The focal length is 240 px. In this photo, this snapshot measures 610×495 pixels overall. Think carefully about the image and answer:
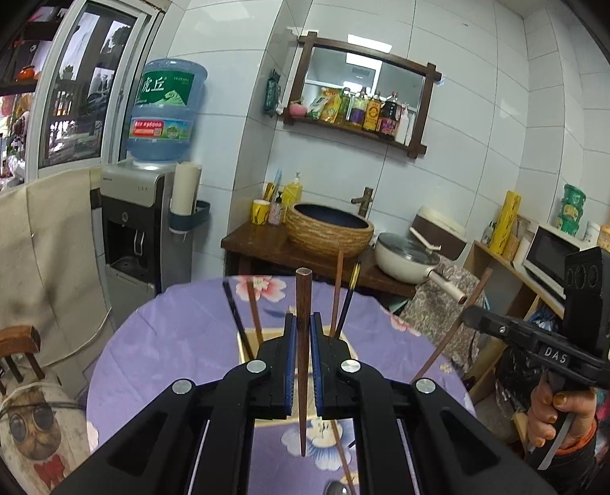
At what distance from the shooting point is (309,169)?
4.008 feet

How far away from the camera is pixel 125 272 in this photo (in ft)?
2.534

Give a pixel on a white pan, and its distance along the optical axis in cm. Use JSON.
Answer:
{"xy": [403, 256], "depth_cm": 83.9}

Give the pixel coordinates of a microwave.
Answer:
(549, 248)

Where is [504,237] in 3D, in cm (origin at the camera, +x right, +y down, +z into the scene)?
(108.5, -7.0, 98.9)

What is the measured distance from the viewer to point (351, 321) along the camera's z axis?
592 mm

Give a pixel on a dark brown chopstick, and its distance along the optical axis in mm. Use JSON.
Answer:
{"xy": [304, 292], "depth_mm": 117}

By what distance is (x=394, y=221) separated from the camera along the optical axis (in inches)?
49.15

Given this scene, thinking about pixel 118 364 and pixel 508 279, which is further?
pixel 508 279

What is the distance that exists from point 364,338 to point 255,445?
359mm

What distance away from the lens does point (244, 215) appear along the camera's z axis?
110.0 centimetres

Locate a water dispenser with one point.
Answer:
(135,228)

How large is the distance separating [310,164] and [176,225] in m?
0.754

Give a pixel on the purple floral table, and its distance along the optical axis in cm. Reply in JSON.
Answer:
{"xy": [167, 347], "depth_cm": 36.9}

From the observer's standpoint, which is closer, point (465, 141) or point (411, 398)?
point (411, 398)

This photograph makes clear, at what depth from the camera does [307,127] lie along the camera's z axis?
115.1 centimetres

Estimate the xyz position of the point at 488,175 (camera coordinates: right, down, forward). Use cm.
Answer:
(106.9, -43.3, 107.0)

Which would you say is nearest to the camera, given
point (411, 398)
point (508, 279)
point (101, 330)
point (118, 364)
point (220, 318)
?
point (411, 398)

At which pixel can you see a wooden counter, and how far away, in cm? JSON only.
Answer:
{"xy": [258, 244], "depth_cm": 93.9}

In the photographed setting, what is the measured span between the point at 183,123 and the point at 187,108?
0.191ft

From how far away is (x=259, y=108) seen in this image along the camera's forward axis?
873 mm

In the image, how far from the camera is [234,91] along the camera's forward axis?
76.0cm

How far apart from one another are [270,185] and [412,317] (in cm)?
92.1
